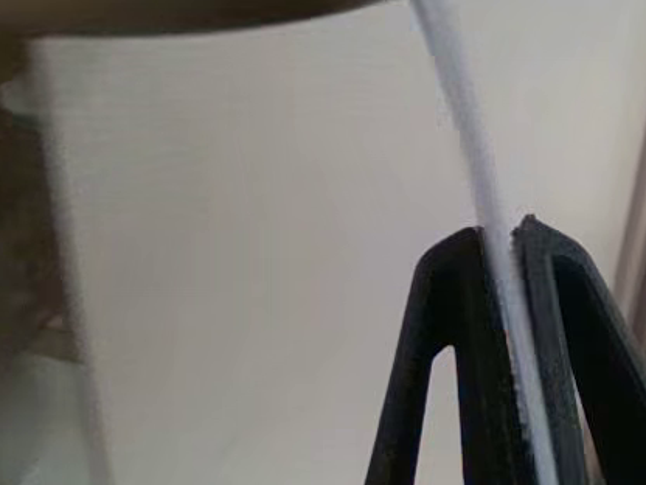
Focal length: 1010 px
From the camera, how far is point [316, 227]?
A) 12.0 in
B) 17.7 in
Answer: A
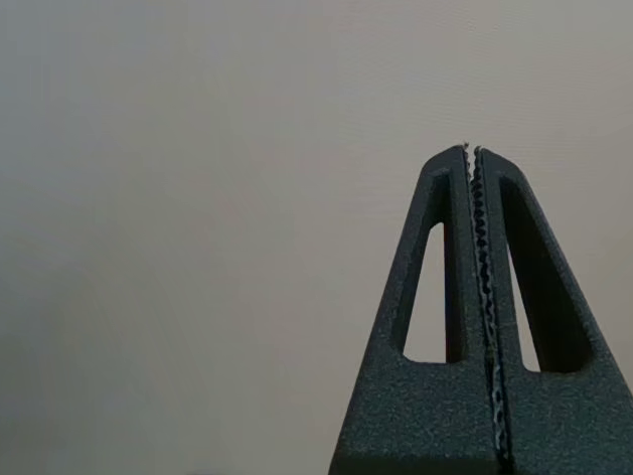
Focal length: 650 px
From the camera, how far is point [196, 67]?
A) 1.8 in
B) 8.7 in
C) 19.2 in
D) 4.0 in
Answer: C
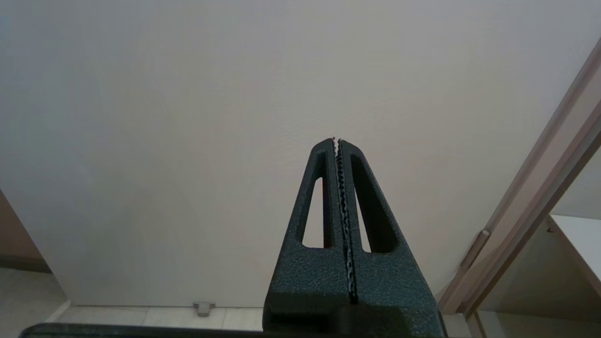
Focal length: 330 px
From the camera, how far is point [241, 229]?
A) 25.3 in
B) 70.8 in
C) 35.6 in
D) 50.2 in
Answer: A
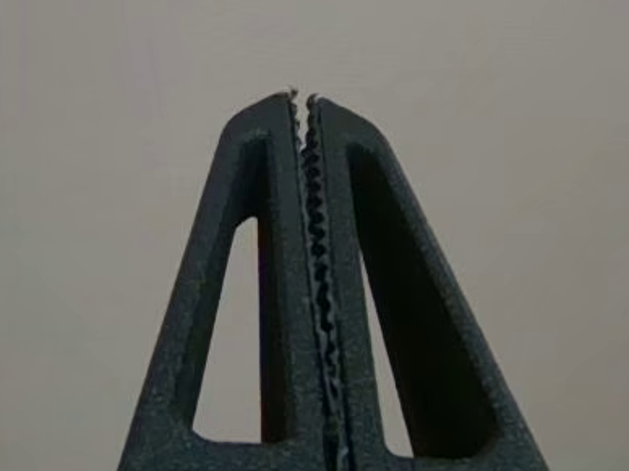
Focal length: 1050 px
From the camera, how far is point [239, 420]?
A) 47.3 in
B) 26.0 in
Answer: B
